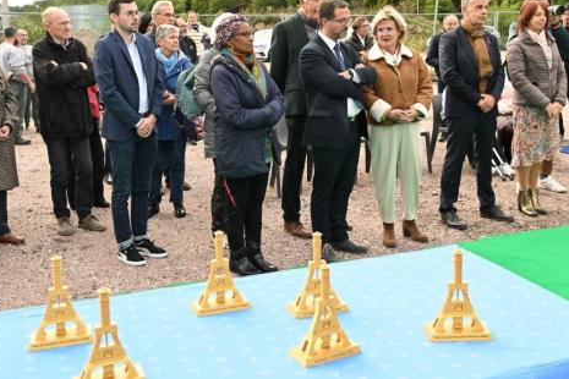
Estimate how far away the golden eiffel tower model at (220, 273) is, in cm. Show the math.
Edge pixels: (220, 231), (220, 313)
Real size: about 35.1 cm
Size in the image = 313 - 231 = 82 px
Focal length: about 630 px
Depth = focal length * real size / size in the image = 630 * 35.1 / 82 = 269.7 cm
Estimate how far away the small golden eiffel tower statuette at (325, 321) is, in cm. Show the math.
Edge pixels: (320, 264), (355, 355)
Real size: about 35.0 cm
Size in the image = sqrt((355 - 320)^2 + (355 - 264)^2) = 97 px
Depth = focal length * real size / size in the image = 630 * 35.0 / 97 = 227.3 cm
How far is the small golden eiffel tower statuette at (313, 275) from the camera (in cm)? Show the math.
Edge pixels: (312, 233), (312, 315)
Real size: about 34.3 cm
Size in the image = 315 - 233 = 82 px
Depth = focal length * real size / size in the image = 630 * 34.3 / 82 = 263.5 cm
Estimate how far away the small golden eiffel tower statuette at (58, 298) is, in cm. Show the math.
Edge pixels: (59, 255), (35, 351)
Real size: about 38.3 cm
Size in the image = sqrt((59 - 35)^2 + (351 - 255)^2) = 99 px
Depth = focal length * real size / size in the image = 630 * 38.3 / 99 = 243.7 cm
